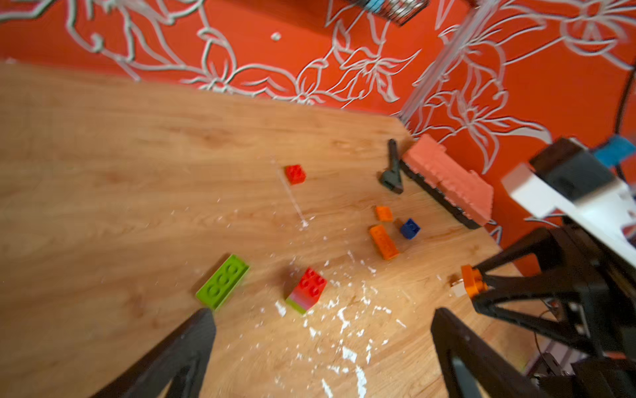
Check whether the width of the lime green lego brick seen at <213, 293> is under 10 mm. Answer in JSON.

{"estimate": false}

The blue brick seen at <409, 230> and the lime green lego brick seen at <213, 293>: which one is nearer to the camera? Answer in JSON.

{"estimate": "lime green lego brick"}

